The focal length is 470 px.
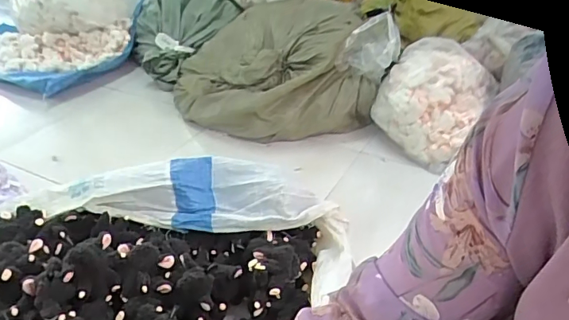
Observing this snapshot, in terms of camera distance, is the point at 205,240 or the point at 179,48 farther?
the point at 179,48

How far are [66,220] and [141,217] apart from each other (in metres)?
0.18

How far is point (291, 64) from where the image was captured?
5.279 ft

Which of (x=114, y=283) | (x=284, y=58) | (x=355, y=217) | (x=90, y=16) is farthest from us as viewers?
(x=90, y=16)

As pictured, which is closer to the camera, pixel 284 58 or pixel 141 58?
pixel 284 58

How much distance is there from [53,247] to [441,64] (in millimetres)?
1187

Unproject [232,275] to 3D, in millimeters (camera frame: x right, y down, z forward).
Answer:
(-115, 253, 1035)

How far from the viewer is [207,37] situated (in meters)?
2.05

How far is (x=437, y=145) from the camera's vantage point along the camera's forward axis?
4.632 ft

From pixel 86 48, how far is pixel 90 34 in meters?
0.07

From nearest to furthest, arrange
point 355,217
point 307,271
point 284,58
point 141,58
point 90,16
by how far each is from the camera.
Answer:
point 307,271
point 355,217
point 284,58
point 90,16
point 141,58

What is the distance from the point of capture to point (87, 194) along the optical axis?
3.893 feet

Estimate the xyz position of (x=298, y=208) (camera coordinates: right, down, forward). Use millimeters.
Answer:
(33, 117, 1120)

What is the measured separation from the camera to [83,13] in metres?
1.85

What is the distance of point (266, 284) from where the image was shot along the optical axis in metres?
1.00

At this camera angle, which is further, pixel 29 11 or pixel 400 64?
pixel 29 11

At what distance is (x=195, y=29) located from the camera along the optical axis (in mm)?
2188

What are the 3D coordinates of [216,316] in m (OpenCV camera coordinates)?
(-0.145, 0.333, 1.002)

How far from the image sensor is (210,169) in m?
1.22

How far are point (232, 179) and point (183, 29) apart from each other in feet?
4.13

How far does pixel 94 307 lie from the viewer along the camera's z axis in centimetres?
93.2

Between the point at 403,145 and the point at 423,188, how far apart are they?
15.3cm

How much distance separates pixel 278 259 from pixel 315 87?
2.342 ft
